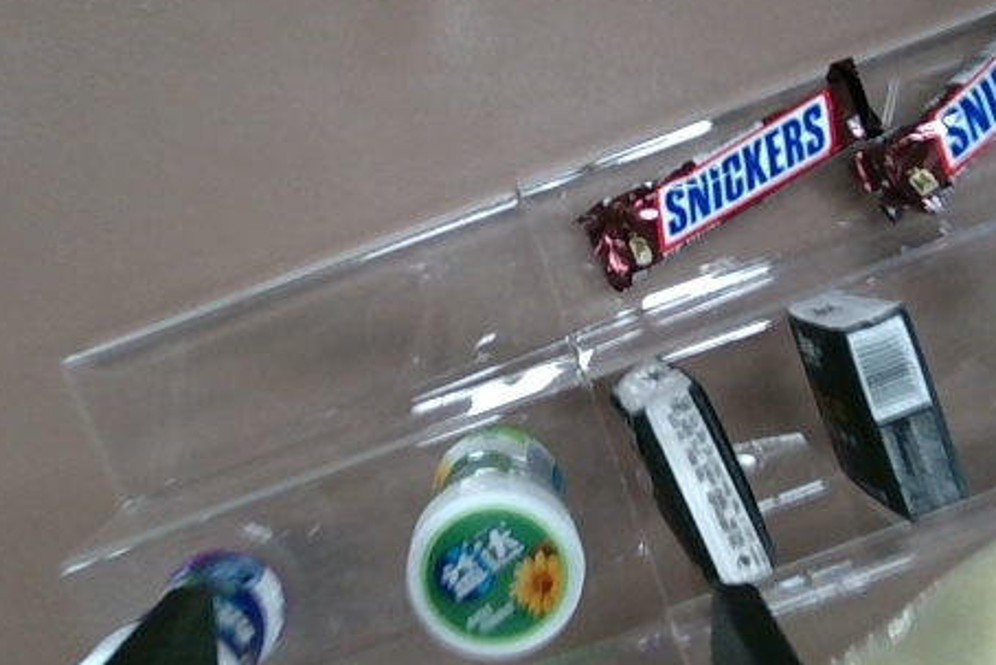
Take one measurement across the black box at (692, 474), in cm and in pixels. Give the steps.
Actual span ≈ 3.0 cm
Edges: (655, 491), (735, 455)
Span in pixels = √((735 - 655)² + (491 - 455)²) = 88 px
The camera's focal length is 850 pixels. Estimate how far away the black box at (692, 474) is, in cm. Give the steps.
Distance = focal length · actual span / span in pixels = 850 · 3.0 / 88 = 29.0 cm
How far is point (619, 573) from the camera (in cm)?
42.4
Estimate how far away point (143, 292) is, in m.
0.421
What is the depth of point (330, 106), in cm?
41.4
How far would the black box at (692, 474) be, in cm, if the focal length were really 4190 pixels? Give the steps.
Distance = focal length · actual span / span in pixels = 4190 · 3.0 / 88 = 142.8 cm
